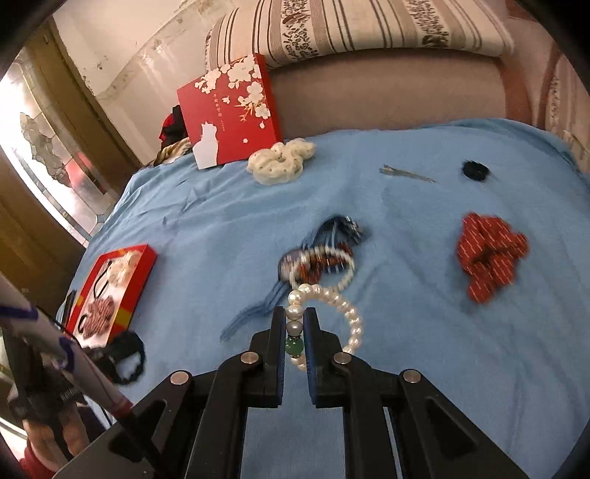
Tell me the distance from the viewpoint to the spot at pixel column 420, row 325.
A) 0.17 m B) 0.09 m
A
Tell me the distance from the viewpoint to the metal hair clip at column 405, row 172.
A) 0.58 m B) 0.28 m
B
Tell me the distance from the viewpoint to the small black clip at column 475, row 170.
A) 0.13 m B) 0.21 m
B
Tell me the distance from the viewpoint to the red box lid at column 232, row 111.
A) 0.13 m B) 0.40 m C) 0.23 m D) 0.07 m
B
